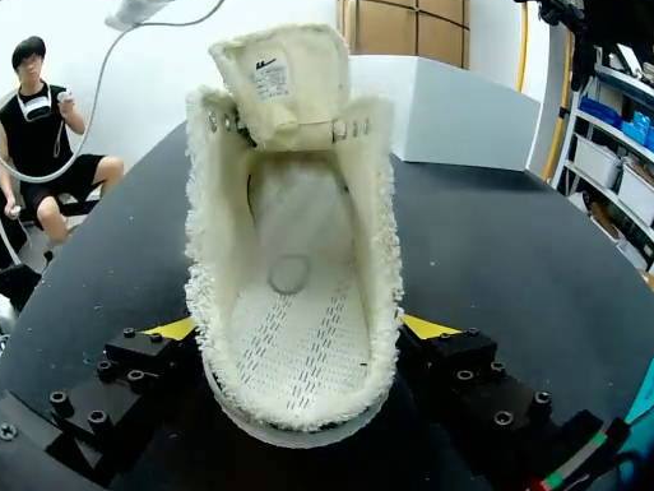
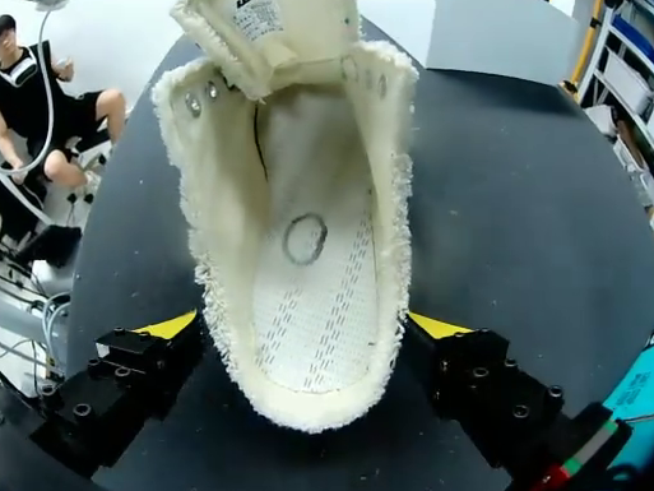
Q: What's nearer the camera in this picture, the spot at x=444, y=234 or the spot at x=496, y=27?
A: the spot at x=444, y=234
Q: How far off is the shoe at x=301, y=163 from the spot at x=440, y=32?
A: 230 mm
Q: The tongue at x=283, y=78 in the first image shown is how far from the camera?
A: 123 mm
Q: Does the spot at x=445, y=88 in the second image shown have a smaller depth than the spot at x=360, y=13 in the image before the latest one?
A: yes
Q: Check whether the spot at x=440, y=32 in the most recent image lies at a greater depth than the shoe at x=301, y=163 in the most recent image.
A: yes
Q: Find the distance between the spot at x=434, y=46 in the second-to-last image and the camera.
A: 1118 mm
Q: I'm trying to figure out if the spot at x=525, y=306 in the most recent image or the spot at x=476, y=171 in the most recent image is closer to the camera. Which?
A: the spot at x=525, y=306 in the most recent image
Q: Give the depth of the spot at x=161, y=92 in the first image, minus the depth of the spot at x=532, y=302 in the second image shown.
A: 996 mm
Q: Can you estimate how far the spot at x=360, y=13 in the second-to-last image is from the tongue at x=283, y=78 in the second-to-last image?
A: 1374 mm
